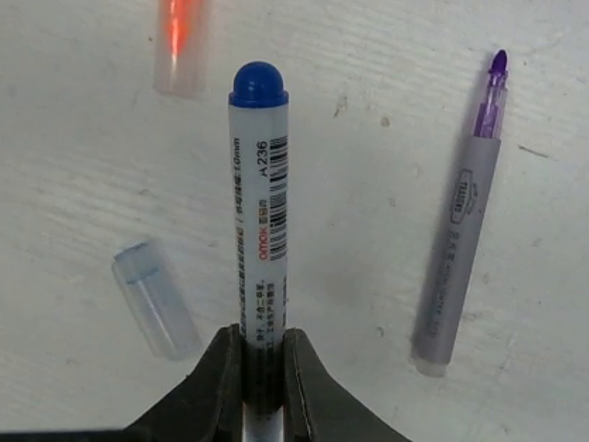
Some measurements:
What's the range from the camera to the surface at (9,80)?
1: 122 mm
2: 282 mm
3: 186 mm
3

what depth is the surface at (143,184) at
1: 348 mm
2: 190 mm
2

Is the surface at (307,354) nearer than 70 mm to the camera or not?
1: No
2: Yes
1

